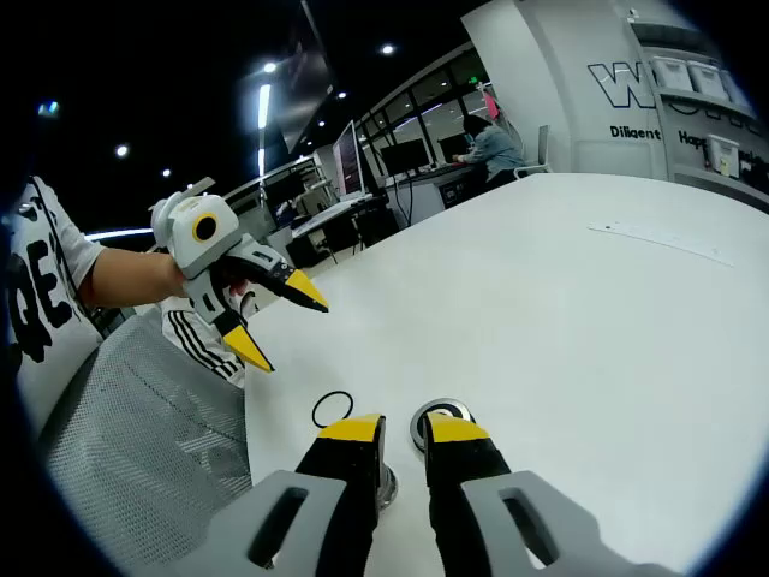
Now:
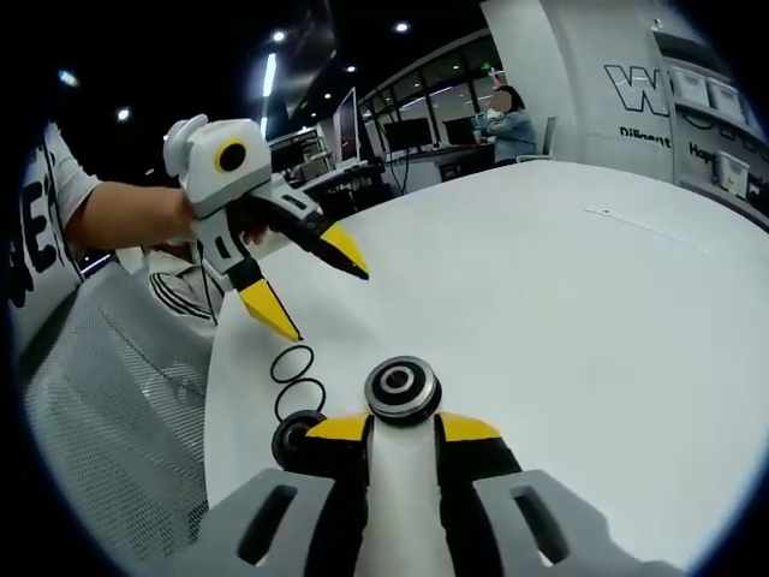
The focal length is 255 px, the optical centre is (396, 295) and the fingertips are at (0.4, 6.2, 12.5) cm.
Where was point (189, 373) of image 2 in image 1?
[225, 420]
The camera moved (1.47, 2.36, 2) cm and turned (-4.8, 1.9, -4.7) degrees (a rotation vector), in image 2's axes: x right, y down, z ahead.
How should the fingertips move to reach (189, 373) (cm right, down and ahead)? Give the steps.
Match in image 1: (225, 420)
Lens distortion: too large to triangulate
Depth ≈ 21.2 cm
Right of the camera ≈ -24.1 cm
Down from the camera ≈ 9.1 cm
Offset = (right, down, depth) − fingertips = (-24.1, 9.1, 21.2) − (0.4, 6.2, 12.5) = (-24.5, 2.9, 8.7) cm
Is that point where the fingertips would close? no
